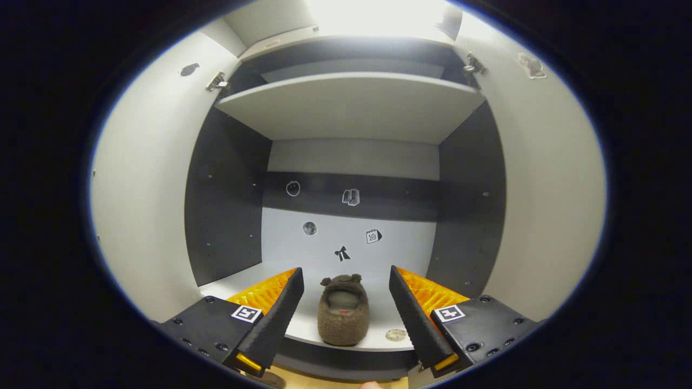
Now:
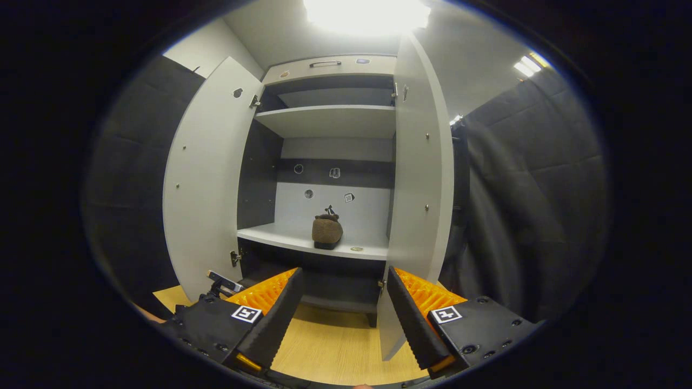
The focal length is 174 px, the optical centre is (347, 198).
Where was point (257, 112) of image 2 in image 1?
[221, 97]
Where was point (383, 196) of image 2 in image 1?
[426, 234]
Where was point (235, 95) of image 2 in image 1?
[185, 72]
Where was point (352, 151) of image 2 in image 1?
[378, 161]
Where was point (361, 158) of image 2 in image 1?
[394, 173]
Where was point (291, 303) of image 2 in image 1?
on the gripper
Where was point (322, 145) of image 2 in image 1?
[330, 150]
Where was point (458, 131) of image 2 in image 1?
hidden
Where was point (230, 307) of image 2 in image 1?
on the gripper
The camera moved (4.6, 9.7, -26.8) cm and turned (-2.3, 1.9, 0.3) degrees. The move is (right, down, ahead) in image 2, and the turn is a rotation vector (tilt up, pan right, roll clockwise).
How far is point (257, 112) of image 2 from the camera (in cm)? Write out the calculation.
Same point in image 1: (221, 97)
Lens distortion: too large to triangulate
Depth ~ 47.8 cm
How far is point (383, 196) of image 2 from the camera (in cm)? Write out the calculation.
Same point in image 1: (426, 234)
Lens distortion: too large to triangulate
Depth ~ 69.0 cm
